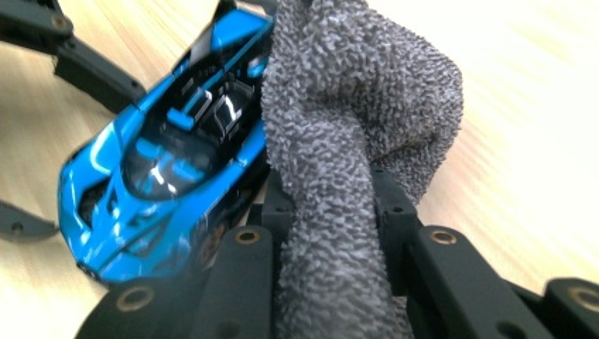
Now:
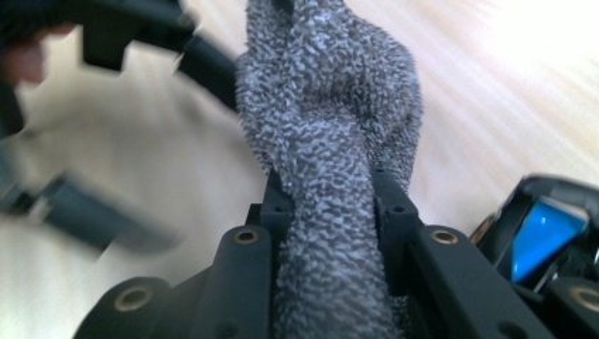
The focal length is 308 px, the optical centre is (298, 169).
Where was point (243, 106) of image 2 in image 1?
moved
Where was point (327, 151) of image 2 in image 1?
moved
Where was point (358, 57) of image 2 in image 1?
moved
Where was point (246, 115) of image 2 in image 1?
moved
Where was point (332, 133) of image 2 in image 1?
moved
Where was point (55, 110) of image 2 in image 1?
out of view
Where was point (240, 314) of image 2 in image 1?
on the gripper
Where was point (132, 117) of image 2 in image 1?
out of view
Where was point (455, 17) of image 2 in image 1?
out of view
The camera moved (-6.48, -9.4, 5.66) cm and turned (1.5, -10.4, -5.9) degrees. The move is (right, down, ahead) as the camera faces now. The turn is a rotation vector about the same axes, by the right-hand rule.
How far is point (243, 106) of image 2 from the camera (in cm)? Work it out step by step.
Match in image 1: it moved, so can't triangulate
Depth by eye ≈ 9.8 cm
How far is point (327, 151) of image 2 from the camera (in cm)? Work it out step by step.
Match in image 1: it moved, so can't triangulate
Depth by eye ≈ 8.4 cm
